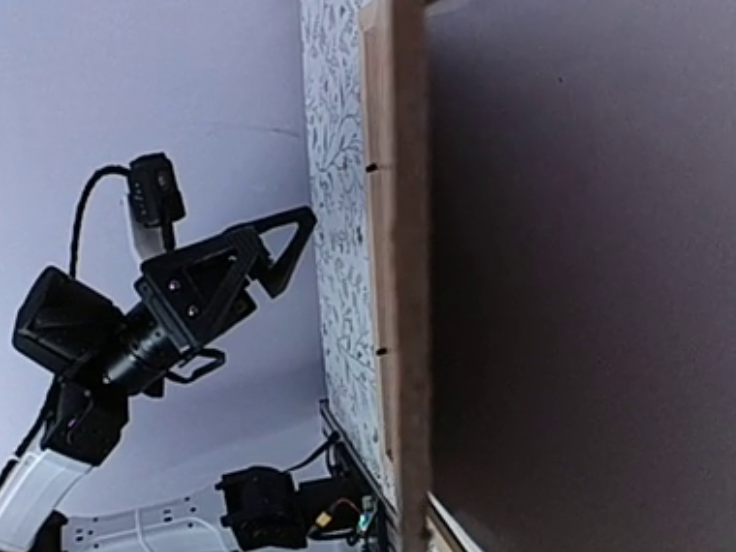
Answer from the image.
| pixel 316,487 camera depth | 70cm |
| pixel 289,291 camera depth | 86cm |
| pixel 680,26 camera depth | 17cm |
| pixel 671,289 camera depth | 19cm |
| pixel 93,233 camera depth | 80cm |
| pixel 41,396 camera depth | 80cm |
